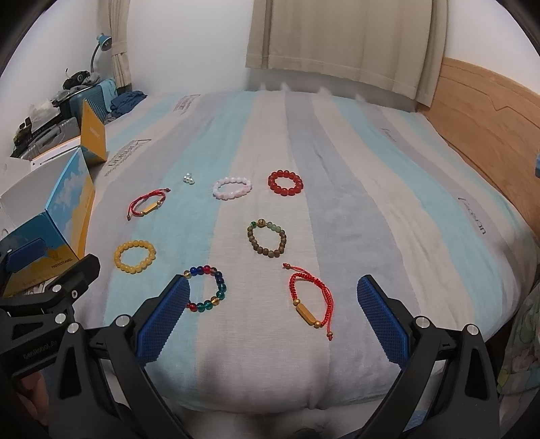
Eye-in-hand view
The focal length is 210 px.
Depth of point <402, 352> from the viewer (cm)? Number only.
5.5

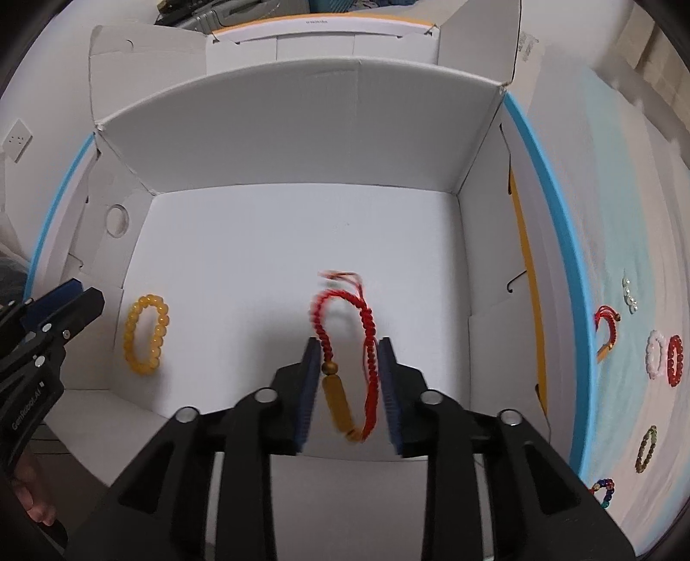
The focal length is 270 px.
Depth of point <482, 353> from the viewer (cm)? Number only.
15.9

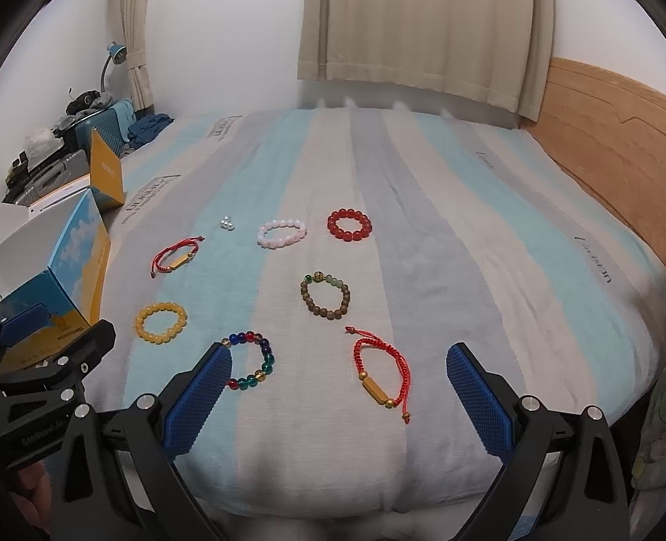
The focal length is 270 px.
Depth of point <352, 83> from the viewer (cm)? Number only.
104.0

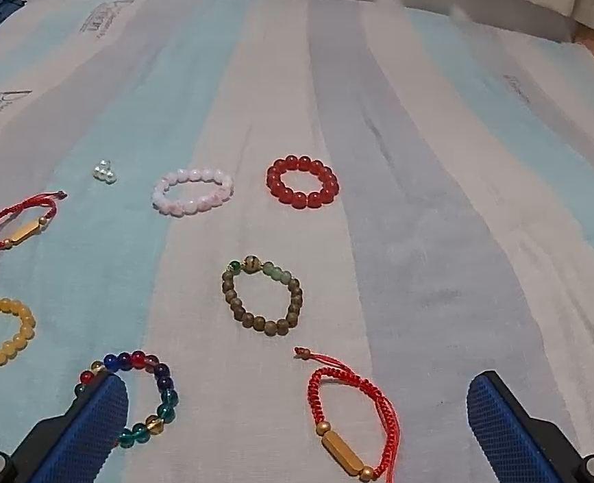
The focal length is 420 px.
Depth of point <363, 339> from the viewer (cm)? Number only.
27.4

